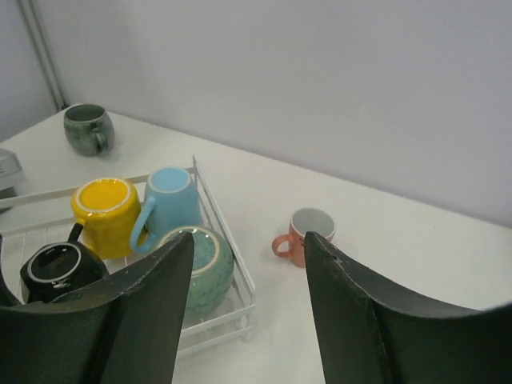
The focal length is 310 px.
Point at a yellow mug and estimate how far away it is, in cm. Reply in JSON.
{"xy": [106, 206], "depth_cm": 39.9}
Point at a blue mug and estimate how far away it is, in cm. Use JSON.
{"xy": [171, 195], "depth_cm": 40.5}
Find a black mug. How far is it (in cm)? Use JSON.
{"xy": [62, 267], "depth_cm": 30.1}
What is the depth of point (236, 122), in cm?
72.2
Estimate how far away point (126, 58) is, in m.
0.716
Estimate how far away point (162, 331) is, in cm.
10.0
